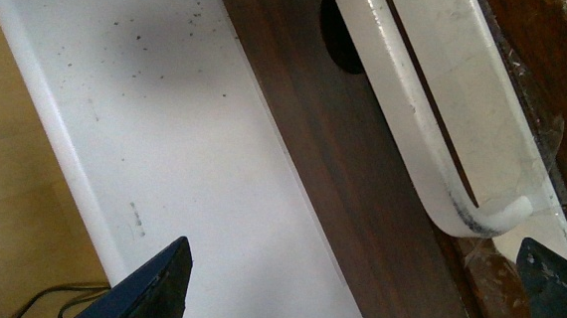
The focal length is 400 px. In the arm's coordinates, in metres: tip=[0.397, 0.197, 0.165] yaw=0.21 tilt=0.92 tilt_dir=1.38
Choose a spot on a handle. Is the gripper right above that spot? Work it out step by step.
Handle: pixel (394, 84)
Going straight down, the gripper lands at: (198, 264)
Offset right in the picture ≈ 0.014 m
Offset up in the picture ≈ 0.046 m
Picture right, in the arm's axes = (cos(yaw), sin(yaw)) = (cos(0.21), sin(0.21)) = (0.978, 0.208)
Picture up, in the arm's axes = (-sin(yaw), cos(yaw)) = (-0.208, 0.978)
Move = offset right × picture right + offset up × picture up = 0.014 × (0.978, 0.208) + 0.046 × (-0.208, 0.978) = (0.004, 0.048) m
Goal = tip + move = (0.397, 0.197) + (0.004, 0.048) = (0.401, 0.245) m
Length of the move = √(0.004² + 0.048²) = 0.048 m
Lined up (within 0.02 m)? 0.048 ≥ 0.02, so no
